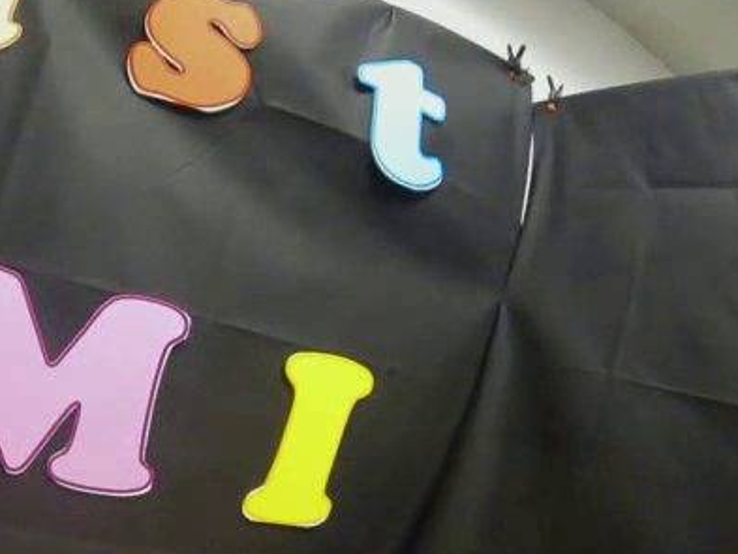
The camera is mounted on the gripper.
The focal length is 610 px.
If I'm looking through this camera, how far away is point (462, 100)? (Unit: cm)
116.9

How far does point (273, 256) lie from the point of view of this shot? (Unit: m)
0.897

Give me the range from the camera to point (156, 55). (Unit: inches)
33.7

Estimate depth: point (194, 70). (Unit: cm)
88.4

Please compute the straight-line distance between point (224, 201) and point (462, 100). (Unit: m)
0.574

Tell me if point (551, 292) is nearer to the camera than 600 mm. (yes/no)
No

